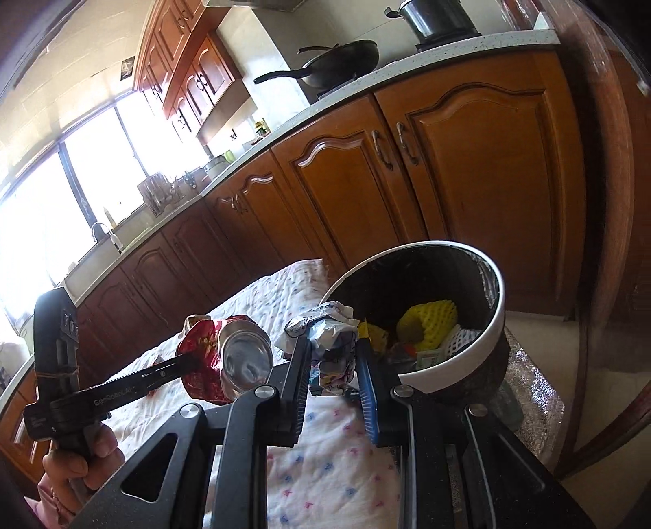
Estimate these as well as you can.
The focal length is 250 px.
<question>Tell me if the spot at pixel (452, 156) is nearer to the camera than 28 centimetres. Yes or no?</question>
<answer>no</answer>
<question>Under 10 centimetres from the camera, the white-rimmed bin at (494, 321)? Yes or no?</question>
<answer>no</answer>
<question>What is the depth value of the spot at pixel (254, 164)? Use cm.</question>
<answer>approximately 85.5 centimetres</answer>
